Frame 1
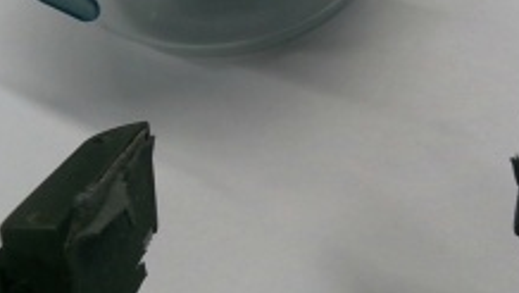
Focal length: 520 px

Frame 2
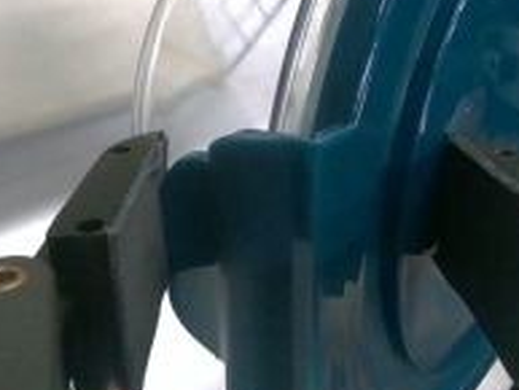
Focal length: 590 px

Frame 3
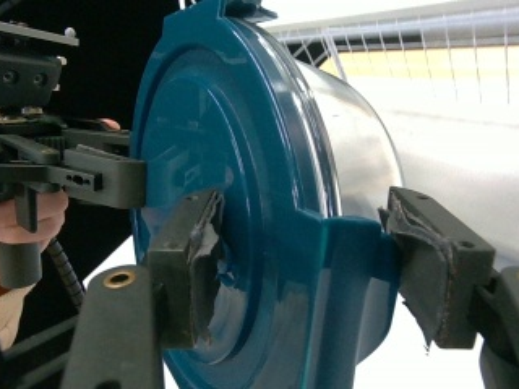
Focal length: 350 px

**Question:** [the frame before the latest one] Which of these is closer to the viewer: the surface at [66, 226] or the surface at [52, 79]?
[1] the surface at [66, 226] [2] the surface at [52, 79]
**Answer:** [1] the surface at [66, 226]

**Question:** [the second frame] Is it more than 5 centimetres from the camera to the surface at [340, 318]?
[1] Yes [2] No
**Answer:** [1] Yes

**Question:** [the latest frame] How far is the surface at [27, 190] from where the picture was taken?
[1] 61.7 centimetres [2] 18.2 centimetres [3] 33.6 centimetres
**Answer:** [2] 18.2 centimetres

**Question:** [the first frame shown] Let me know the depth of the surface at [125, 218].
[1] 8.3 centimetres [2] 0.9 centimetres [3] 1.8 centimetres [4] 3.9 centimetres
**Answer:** [1] 8.3 centimetres

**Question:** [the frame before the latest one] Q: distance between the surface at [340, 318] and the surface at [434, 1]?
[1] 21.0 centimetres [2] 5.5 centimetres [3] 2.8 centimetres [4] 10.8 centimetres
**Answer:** [2] 5.5 centimetres

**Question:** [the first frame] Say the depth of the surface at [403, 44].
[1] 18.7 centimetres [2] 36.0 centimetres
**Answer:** [1] 18.7 centimetres

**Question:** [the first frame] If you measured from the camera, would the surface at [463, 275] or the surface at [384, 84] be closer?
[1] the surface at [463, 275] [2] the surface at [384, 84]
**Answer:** [1] the surface at [463, 275]

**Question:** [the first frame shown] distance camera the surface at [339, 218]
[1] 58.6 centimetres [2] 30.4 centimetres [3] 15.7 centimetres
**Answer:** [3] 15.7 centimetres

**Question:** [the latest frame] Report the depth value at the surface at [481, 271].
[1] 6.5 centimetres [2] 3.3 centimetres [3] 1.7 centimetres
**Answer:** [1] 6.5 centimetres

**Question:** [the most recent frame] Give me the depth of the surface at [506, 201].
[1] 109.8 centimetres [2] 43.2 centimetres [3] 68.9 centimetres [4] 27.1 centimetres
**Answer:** [4] 27.1 centimetres

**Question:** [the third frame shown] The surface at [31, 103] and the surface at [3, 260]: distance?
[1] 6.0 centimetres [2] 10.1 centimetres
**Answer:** [2] 10.1 centimetres

